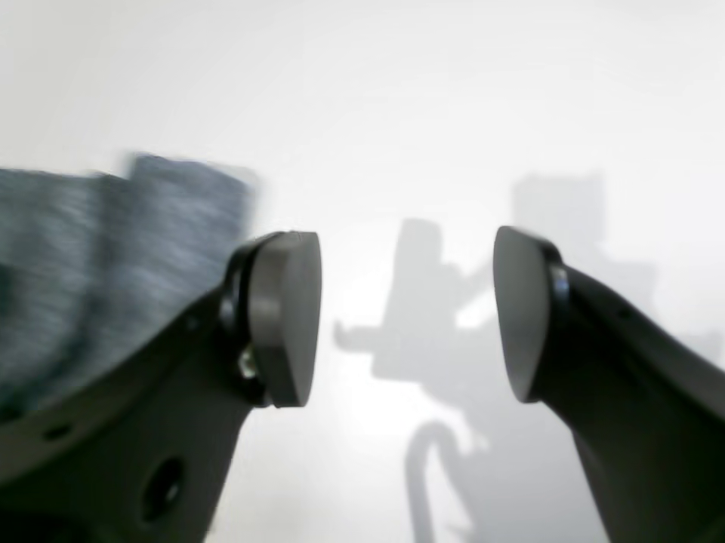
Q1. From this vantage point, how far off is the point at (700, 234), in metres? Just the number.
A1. 0.187

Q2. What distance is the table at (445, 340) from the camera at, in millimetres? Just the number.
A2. 211

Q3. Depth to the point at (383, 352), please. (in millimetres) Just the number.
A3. 218

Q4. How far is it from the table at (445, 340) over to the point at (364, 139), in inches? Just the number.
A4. 4.7

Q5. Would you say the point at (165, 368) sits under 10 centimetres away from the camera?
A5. Yes.

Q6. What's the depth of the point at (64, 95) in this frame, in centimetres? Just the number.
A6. 27.1

